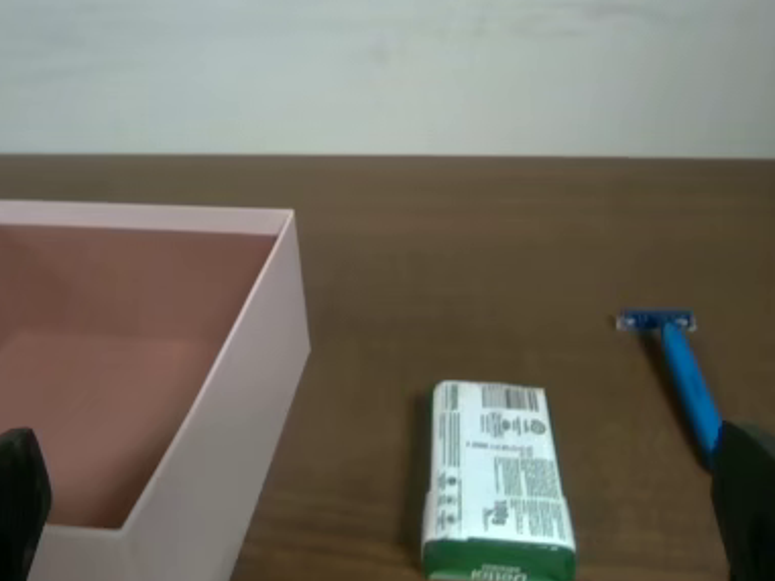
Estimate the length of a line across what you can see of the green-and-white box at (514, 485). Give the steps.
Real span ≈ 5.1 cm
Endpoints: (430, 480), (560, 488)
Apparent span = √((560 - 430)² + (488 - 480)²) = 130 px
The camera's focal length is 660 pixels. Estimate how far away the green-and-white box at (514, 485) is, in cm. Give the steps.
Distance = focal length · real span / apparent span = 660 · 5.1 / 130 = 25.9 cm
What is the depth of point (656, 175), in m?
0.572
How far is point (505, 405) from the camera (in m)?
0.301
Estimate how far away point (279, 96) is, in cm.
62.1
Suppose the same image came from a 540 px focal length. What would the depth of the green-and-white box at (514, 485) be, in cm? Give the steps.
Distance = focal length · real span / apparent span = 540 · 5.1 / 130 = 21.2 cm
